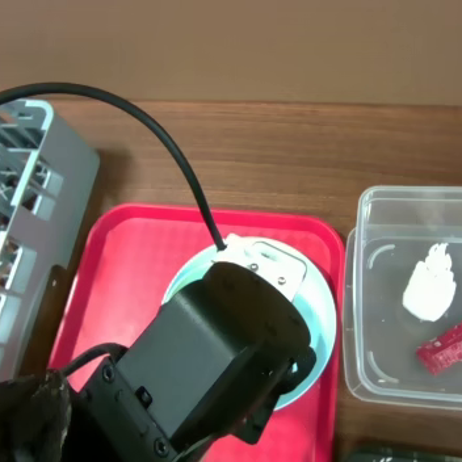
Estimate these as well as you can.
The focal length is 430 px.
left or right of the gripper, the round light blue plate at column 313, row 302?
right
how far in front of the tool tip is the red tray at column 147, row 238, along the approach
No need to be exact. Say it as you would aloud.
thirty-nine centimetres
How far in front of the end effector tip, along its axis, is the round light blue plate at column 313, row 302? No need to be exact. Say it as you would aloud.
thirty-one centimetres
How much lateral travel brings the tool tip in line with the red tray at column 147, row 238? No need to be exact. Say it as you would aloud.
fifteen centimetres left
